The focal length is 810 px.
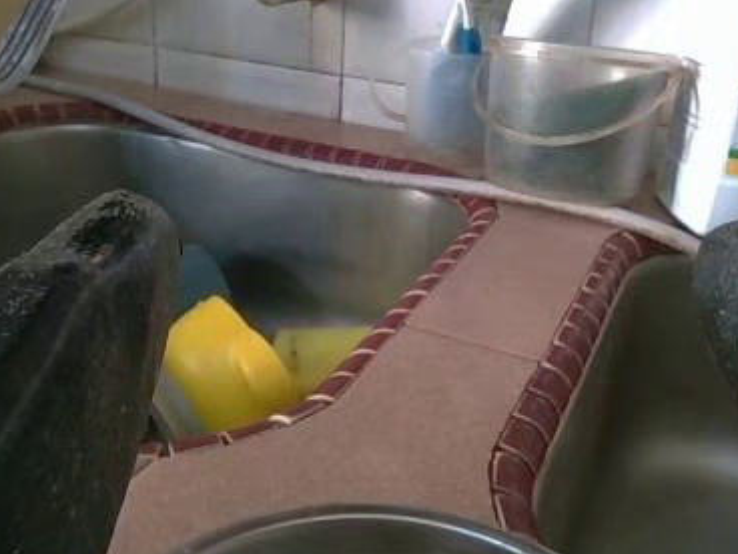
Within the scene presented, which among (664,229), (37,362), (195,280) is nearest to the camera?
(37,362)

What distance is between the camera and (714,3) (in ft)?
1.380

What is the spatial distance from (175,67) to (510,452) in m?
0.523

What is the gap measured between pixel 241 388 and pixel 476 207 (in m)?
0.177

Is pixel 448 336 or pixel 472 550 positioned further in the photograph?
pixel 448 336

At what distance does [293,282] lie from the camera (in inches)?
24.03

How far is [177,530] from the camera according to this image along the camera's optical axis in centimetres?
24.8

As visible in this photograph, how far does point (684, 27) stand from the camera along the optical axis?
19.85 inches

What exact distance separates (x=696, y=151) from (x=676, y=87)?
3.8cm

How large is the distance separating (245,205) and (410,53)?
6.62 inches

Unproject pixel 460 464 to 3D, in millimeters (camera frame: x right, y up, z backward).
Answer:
(31, -62, -279)

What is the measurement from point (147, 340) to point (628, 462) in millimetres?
452

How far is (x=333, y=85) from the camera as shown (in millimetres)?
636

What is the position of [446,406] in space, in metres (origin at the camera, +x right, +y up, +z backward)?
(0.029, -0.048, -0.309)

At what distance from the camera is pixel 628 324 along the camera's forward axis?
0.454 meters

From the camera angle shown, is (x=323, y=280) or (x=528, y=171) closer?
(x=528, y=171)

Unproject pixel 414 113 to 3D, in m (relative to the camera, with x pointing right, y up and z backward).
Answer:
(0.031, 0.113, -0.551)

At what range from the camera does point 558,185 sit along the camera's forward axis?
46.4 cm

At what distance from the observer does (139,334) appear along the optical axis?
0.087 m

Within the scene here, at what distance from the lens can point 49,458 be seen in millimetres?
66

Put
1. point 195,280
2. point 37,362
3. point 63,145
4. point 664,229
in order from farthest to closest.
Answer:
point 63,145 → point 195,280 → point 664,229 → point 37,362

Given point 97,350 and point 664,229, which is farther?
point 664,229

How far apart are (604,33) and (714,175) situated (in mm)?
145
